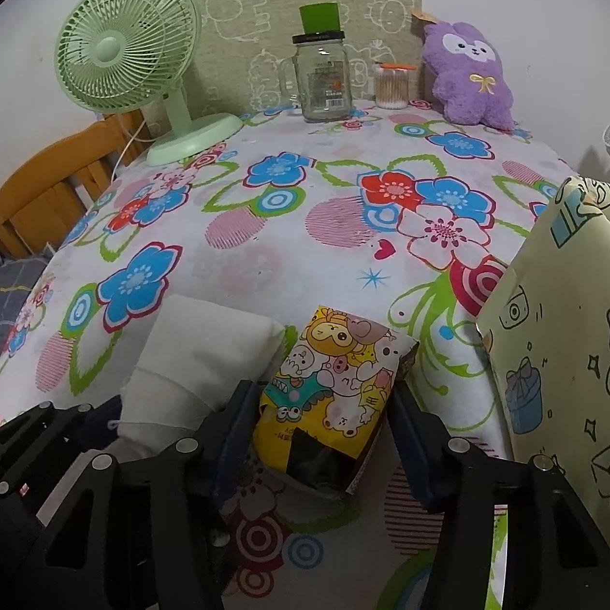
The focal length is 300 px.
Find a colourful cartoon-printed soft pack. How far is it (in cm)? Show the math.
Position in the image: (323, 403)
Endpoints: (277, 372), (380, 421)
Span in pixels = sqrt((380 - 277)**2 + (421 - 372)**2) = 114 px
Physical span ~ 4.5 cm
Distance from the camera = focal length * physical span / span in pixels = 300 * 4.5 / 114 = 11.8 cm
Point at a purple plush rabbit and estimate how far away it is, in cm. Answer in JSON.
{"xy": [487, 94], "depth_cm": 29.2}
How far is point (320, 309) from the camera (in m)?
0.133
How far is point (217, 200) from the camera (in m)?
0.259
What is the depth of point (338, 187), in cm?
24.2
